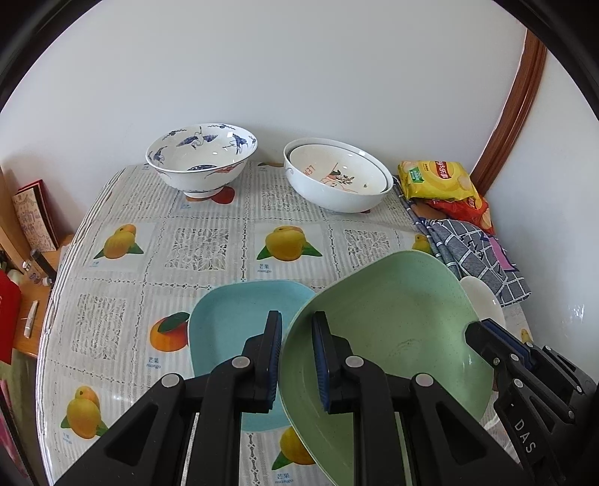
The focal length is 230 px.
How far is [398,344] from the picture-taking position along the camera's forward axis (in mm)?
140

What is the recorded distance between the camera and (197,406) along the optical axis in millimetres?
65

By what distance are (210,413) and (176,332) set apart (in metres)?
0.195

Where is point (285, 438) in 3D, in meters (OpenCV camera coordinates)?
(-0.010, 0.169, 0.171)

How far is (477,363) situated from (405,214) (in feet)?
1.193

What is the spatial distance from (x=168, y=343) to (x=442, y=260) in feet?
1.401

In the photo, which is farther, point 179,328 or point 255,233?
point 255,233

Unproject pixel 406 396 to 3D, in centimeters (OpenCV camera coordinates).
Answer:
(3.9, 4.8, 6.4)

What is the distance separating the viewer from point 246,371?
7.4 centimetres

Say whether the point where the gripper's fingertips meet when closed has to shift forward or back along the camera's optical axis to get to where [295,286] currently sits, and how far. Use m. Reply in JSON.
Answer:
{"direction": "forward", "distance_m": 0.109}

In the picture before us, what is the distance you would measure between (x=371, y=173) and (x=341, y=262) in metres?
0.211

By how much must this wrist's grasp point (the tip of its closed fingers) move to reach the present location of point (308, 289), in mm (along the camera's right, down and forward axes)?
(13, -4, 110)

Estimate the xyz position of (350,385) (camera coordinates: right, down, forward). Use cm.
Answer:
(1.9, 4.5, 7.2)

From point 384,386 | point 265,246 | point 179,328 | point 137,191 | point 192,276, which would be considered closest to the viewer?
point 384,386

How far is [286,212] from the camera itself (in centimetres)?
35.6

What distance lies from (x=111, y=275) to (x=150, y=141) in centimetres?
30.3

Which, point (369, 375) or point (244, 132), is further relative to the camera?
point (244, 132)

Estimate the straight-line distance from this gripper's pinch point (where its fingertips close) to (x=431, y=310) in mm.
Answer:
106

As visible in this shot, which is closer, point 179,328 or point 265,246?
point 179,328

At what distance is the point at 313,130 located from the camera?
1.388ft

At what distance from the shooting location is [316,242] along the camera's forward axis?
0.322 meters

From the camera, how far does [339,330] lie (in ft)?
0.445

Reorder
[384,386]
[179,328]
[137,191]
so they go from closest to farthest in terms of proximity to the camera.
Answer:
[384,386]
[179,328]
[137,191]

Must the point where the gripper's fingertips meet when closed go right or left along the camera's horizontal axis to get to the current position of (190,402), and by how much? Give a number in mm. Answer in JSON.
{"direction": "left", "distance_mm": 37}

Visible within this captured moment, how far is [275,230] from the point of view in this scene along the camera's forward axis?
1.057 feet

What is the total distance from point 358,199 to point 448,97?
41.6 centimetres

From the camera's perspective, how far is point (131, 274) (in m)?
0.239
